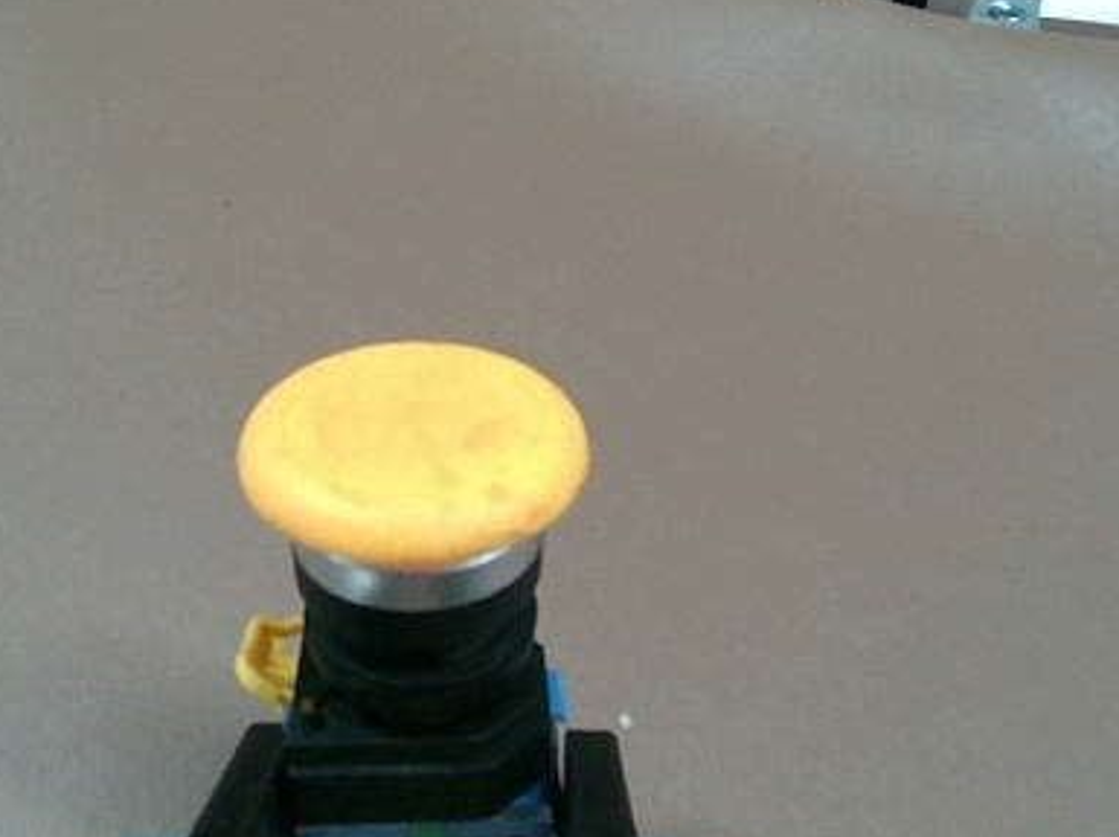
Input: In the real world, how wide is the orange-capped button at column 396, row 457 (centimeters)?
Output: 3.8 cm
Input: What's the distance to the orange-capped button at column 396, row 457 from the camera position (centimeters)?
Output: 12.0 cm
